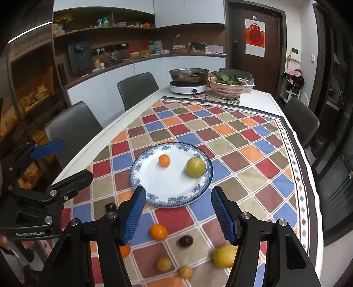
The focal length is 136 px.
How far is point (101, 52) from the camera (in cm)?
107.7
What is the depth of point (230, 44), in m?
1.503
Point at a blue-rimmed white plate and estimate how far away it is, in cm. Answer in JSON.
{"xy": [167, 185], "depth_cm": 32.5}
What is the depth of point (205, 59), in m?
1.549
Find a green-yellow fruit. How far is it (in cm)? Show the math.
Pixel: (195, 166)
Opposite edges: (185, 165), (206, 169)
Span in the image = √((206 - 185)² + (169 - 165)²) = 21 px
True span ≈ 5.1 cm
Depth = focal length × true span / span in the image = 136 × 5.1 / 21 = 33.0 cm
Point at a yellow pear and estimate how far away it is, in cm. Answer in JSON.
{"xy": [224, 256], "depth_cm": 16.4}
